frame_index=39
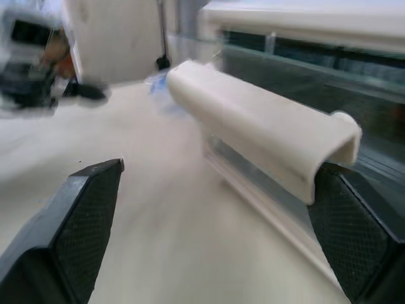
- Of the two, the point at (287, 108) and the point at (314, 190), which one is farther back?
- The point at (287, 108).
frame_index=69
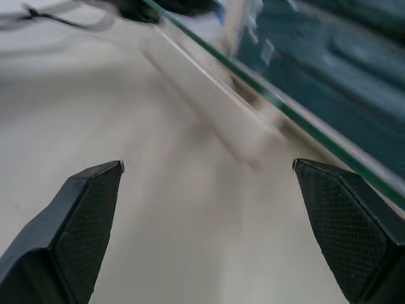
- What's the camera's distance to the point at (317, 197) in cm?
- 8.5 centimetres.
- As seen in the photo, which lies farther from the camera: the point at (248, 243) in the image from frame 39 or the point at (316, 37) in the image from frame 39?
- The point at (248, 243) in the image from frame 39.
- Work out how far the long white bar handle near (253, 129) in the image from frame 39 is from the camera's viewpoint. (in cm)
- 10.3 centimetres.
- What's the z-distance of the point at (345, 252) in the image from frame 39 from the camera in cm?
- 7.1 centimetres.
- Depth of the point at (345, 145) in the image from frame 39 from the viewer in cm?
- 9.0 centimetres.
